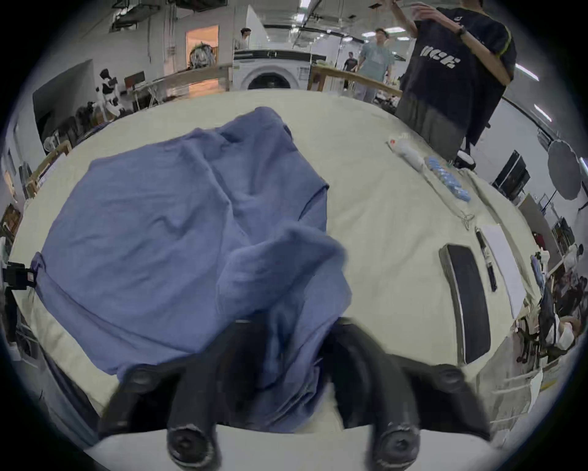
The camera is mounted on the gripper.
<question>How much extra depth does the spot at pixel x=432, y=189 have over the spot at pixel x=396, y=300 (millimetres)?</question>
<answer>129 mm</answer>
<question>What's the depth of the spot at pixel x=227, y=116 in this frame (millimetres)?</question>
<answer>387 mm</answer>
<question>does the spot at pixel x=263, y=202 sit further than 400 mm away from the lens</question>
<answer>Nope</answer>
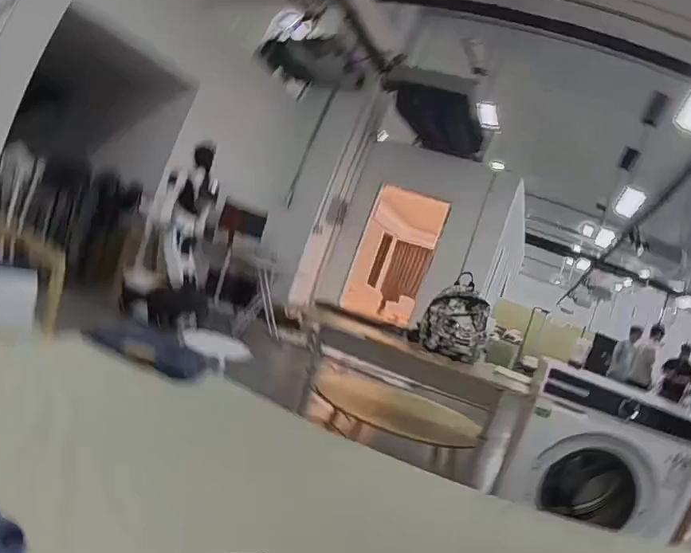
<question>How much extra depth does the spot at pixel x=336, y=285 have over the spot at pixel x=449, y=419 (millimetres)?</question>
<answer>4938 mm</answer>
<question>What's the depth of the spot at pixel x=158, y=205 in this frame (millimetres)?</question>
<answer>3671 mm</answer>
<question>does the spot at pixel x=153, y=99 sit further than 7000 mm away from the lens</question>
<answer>Nope</answer>
